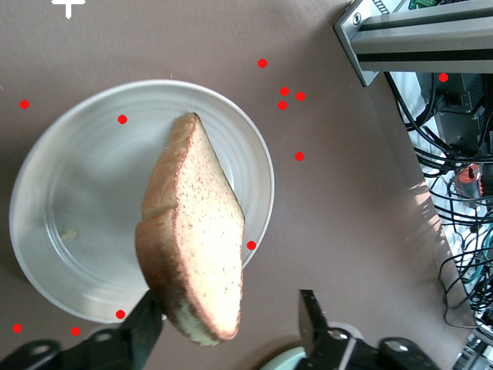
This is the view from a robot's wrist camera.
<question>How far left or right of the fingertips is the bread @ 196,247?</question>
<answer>Approximately 1.7 cm left.</answer>
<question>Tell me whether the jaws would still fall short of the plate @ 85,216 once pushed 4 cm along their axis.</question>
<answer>Yep</answer>
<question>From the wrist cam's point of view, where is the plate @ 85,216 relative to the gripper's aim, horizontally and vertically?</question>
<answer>Move 11.3 cm left and 3.5 cm up.</answer>
